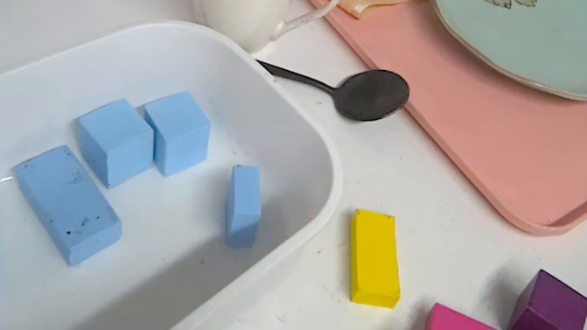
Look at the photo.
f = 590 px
If the arm reached for the image centre instead of the blue building blocks, which way would it need to shift to reach the blue building blocks, right or left?
left
Suppose you stand behind the camera facing the same way. Which shoulder, left or right, is the blue building blocks closer to?
left
